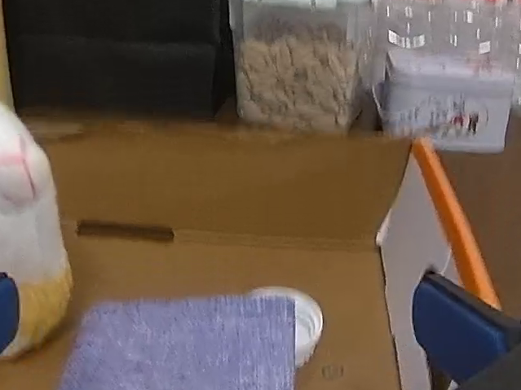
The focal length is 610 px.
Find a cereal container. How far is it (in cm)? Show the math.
Position in the image: (300, 16)
Edges: (235, 39), (371, 49)
Span in pixels = sqrt((371 - 235)^2 + (49 - 39)^2) = 136 px
Physical span ≈ 10.8 cm
Depth = focal length * physical span / span in pixels = 610 * 10.8 / 136 = 48.4 cm
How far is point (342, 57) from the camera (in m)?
0.457
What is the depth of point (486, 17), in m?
0.496
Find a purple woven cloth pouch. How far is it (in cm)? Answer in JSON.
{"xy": [196, 369], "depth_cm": 23.4}
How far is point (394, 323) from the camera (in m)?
0.273
